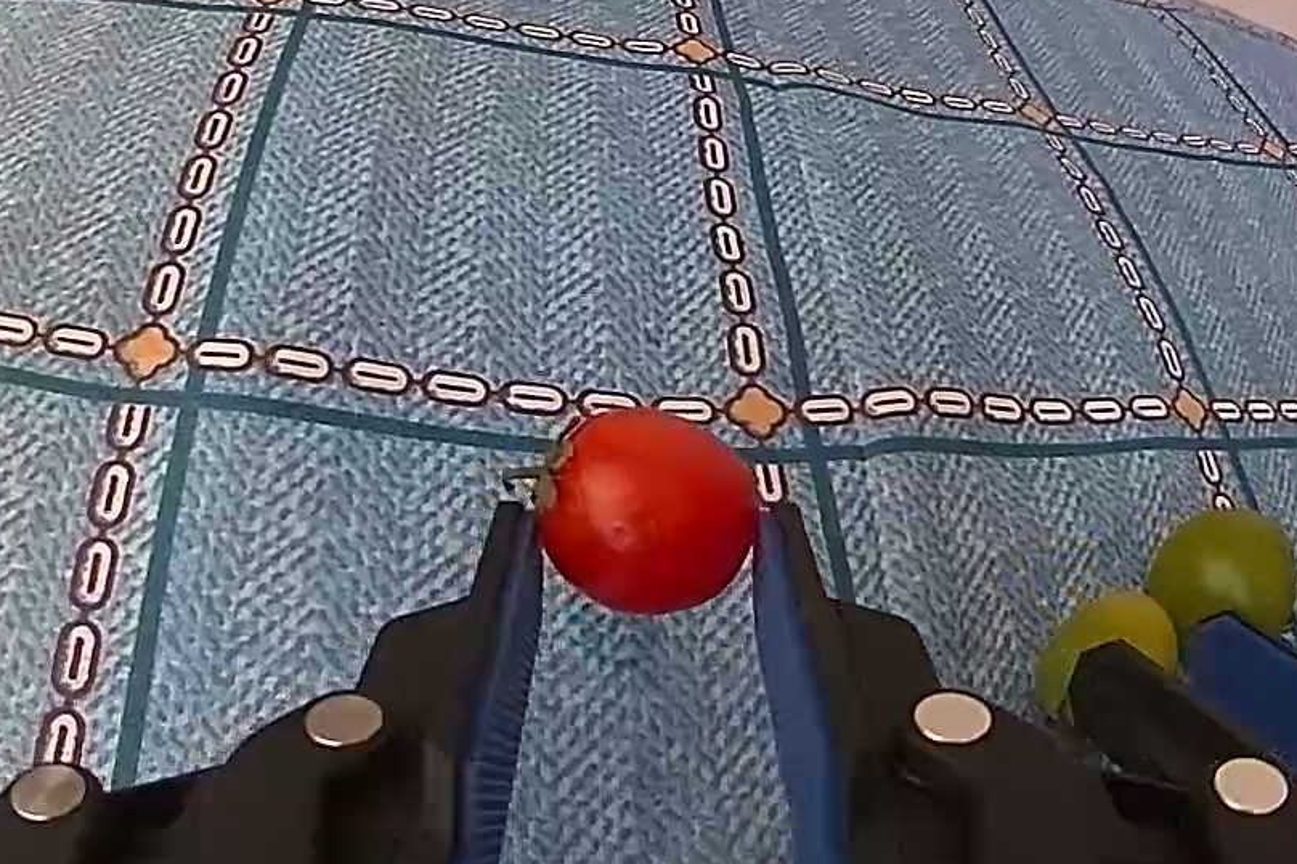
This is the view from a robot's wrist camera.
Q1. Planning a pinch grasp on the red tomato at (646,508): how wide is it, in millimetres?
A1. 26 mm, roughly.

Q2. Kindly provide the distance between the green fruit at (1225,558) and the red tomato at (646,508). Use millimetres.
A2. Straight line: 141 mm.

